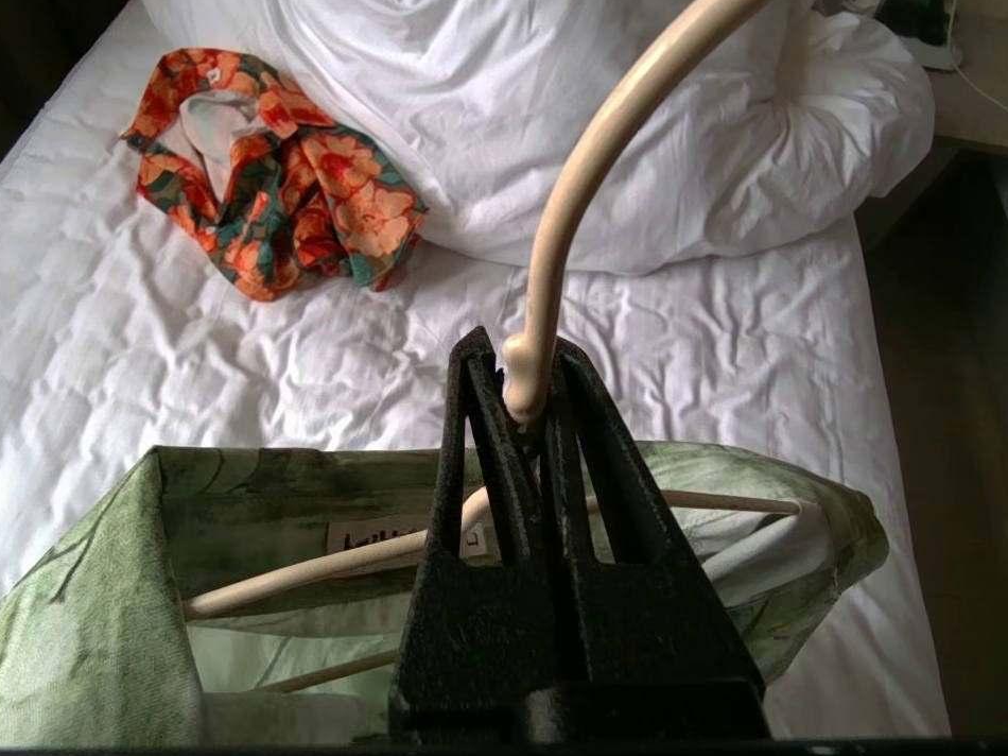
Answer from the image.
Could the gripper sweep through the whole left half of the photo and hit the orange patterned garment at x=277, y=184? yes
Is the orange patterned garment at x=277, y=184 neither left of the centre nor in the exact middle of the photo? no
